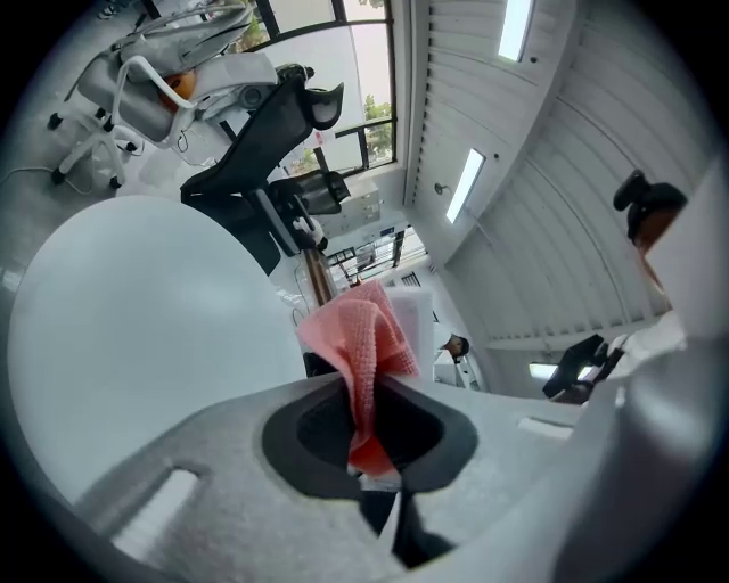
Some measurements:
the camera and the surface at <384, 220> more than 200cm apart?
yes
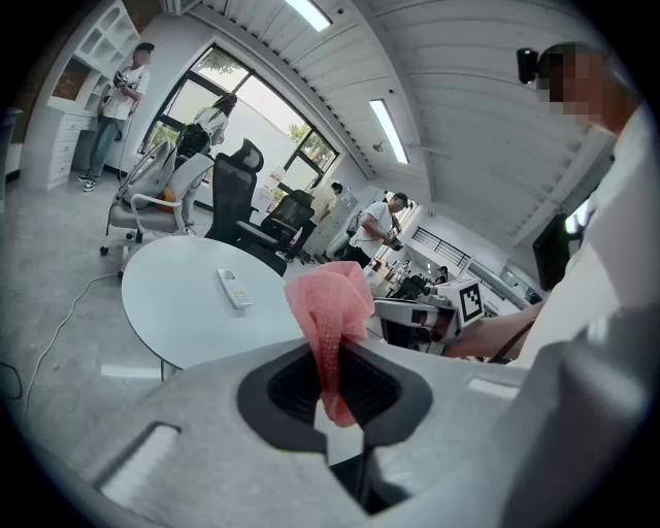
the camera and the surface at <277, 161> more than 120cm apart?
yes
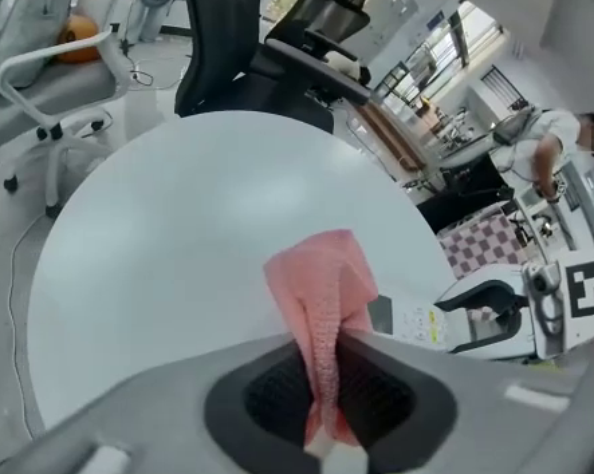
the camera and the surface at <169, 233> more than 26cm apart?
no
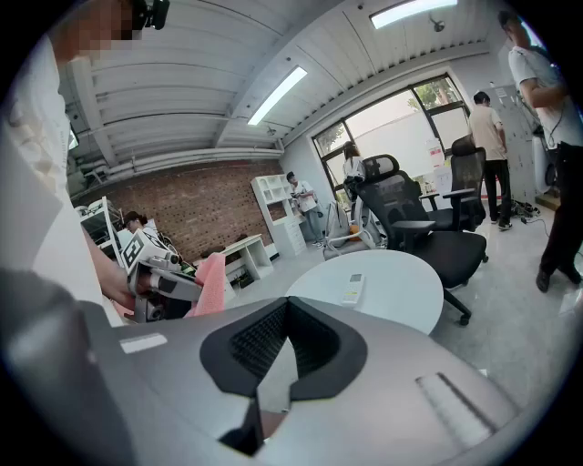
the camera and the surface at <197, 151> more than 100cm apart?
yes
